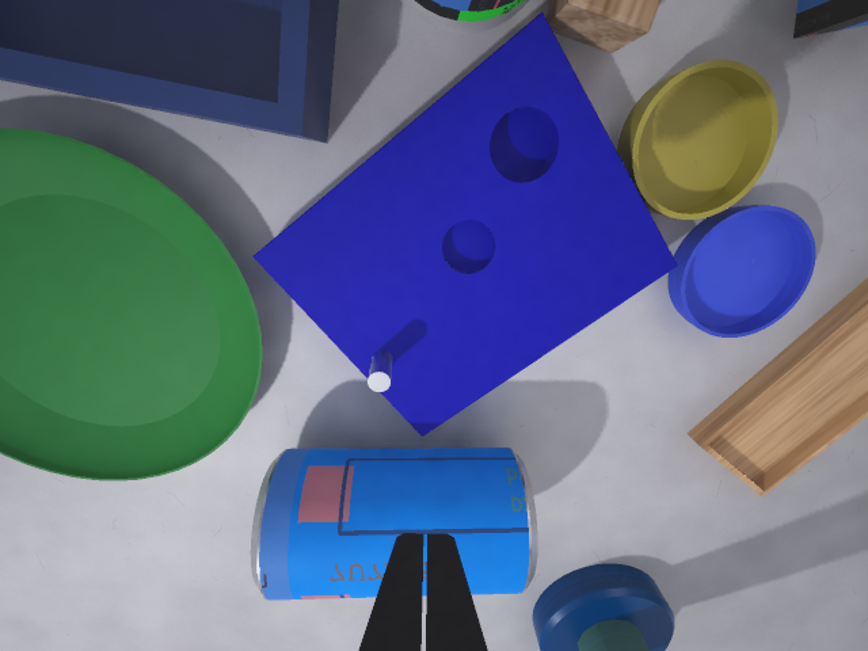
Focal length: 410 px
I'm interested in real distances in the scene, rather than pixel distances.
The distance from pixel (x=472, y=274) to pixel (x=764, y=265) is 5.7 in.
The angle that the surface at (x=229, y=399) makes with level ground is 26 degrees.
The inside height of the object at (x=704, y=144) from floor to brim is 0.5 in.
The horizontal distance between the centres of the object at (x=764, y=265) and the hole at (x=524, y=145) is 4.9 in.
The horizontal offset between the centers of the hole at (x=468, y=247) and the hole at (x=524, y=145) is 1.7 in.
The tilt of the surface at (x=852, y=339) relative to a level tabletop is 0 degrees.
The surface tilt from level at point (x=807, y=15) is 90 degrees.
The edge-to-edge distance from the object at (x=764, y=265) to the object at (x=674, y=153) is 0.2 in.
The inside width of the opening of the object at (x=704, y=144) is 2.1 in.
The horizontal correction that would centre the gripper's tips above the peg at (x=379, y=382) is 0.7 in.
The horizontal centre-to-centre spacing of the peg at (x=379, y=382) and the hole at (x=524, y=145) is 4.2 in.
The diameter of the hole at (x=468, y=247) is 0.9 in.
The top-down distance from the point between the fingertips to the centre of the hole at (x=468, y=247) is 2.0 in.
